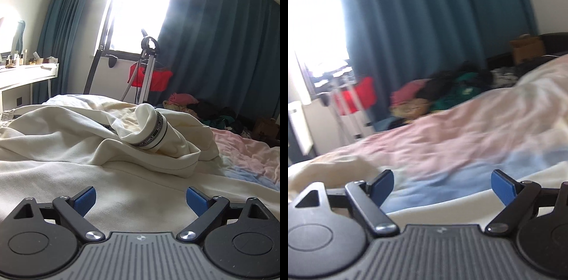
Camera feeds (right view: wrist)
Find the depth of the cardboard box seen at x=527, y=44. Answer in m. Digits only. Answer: 1.18
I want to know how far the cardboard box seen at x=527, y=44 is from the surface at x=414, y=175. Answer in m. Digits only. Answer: 1.35
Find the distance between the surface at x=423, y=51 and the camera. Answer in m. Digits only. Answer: 1.48
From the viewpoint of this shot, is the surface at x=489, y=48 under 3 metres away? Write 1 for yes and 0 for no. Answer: 1
